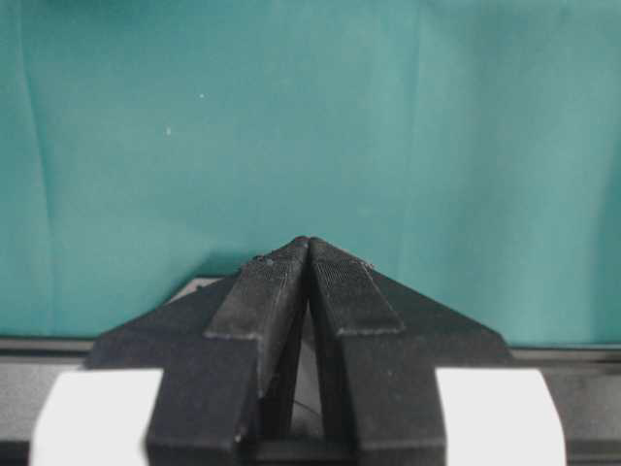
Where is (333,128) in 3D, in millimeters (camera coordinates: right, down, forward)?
(22, -65, 397)

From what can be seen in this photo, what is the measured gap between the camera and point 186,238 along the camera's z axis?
1.368 feet

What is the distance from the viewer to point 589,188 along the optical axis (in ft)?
1.361

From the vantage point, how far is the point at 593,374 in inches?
18.16

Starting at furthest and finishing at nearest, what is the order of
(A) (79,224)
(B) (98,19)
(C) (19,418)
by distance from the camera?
1. (C) (19,418)
2. (A) (79,224)
3. (B) (98,19)

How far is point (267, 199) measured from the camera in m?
0.410

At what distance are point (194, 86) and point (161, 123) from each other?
0.104 ft

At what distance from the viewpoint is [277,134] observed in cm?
39.7

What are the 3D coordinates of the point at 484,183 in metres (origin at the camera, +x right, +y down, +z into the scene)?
(0.123, -0.030, 0.411)

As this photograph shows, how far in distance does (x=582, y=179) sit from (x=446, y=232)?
0.097 m

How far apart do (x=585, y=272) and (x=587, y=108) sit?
11.6 cm

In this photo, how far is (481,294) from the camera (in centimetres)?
43.7

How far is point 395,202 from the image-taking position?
414 millimetres

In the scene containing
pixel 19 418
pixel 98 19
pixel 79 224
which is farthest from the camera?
pixel 19 418

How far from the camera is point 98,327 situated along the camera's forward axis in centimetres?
43.6

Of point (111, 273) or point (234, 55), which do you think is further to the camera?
point (111, 273)

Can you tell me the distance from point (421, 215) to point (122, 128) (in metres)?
0.204

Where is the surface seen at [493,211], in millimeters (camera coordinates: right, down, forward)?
(131, -12, 418)

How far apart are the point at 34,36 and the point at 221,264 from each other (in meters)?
0.185

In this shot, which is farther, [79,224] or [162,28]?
[79,224]

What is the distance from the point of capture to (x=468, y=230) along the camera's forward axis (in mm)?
422

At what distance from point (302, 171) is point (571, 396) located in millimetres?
271

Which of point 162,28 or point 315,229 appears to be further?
point 315,229
